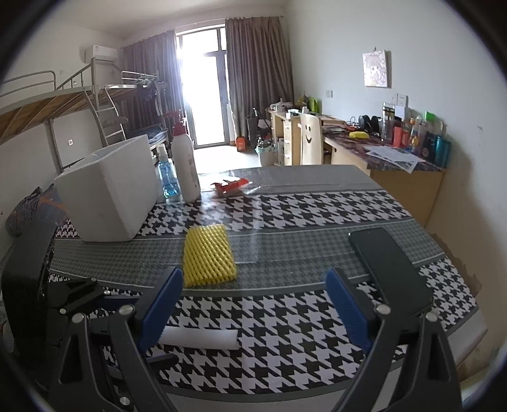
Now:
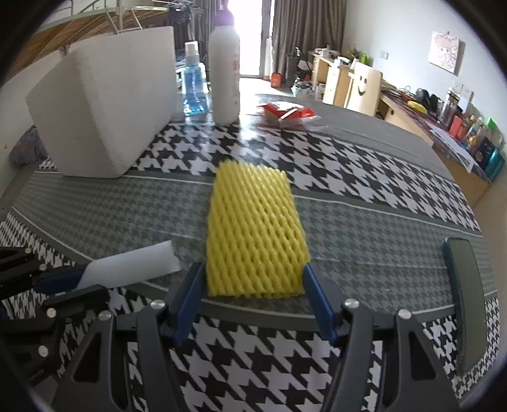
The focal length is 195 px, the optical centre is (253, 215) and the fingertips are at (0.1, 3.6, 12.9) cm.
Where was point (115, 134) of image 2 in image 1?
[125, 214]
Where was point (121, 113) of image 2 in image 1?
[127, 200]
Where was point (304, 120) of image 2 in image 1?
[241, 187]
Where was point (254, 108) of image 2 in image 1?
[209, 186]
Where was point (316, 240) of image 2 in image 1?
[242, 254]
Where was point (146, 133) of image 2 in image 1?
[143, 212]
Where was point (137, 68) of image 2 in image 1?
[131, 170]
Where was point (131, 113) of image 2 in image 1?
[132, 200]
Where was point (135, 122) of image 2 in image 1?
[135, 205]
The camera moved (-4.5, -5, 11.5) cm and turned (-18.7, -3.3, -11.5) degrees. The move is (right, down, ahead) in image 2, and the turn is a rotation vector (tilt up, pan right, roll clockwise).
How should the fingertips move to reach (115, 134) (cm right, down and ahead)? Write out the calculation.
In image 1: (125, 214)
Lens distortion: too large to triangulate
Depth ≈ 14.9 cm
Right of the camera ≈ -14.2 cm
Down from the camera ≈ -8.3 cm
From the fingertips = (right, down, depth) - fingertips = (-14.2, -8.3, 14.9) - (0.1, 3.6, 12.9) = (-14.3, -11.9, 2.0) cm
Would closing now pinch that exact spot? no
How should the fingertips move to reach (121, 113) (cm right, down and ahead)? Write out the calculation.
In image 1: (127, 200)
Lens distortion: too large to triangulate
Depth ≈ 14.7 cm
Right of the camera ≈ -13.9 cm
Down from the camera ≈ -10.7 cm
From the fingertips = (right, down, depth) - fingertips = (-13.9, -10.7, 14.7) - (0.1, 3.6, 12.9) = (-14.0, -14.3, 1.8) cm
Would closing now pinch that exact spot? no
